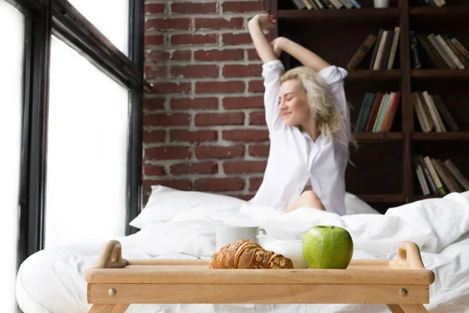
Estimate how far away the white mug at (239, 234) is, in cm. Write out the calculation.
Endpoints: (215, 241), (264, 231)
Actual size ~ 11.1 cm
Size in pixels = sqrt((264 - 215)**2 + (241 - 231)**2) = 50 px
Focal length ~ 600 px
Depth = focal length * actual size / size in pixels = 600 * 11.1 / 50 = 133.2 cm
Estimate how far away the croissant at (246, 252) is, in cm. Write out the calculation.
Endpoints: (209, 262), (292, 262)
Actual size ~ 14.9 cm
Size in pixels = 292 - 209 = 83 px
Depth = focal length * actual size / size in pixels = 600 * 14.9 / 83 = 107.7 cm
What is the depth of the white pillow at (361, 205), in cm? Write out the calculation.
Endpoints: (346, 214), (380, 213)
Actual size ~ 15.3 cm
Size in pixels = sqrt((380 - 346)**2 + (214 - 213)**2) = 34 px
Depth = focal length * actual size / size in pixels = 600 * 15.3 / 34 = 270.0 cm
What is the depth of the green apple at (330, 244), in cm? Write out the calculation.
Endpoints: (301, 248), (353, 247)
Actual size ~ 9.5 cm
Size in pixels = sqrt((353 - 301)**2 + (248 - 247)**2) = 52 px
Depth = focal length * actual size / size in pixels = 600 * 9.5 / 52 = 109.6 cm
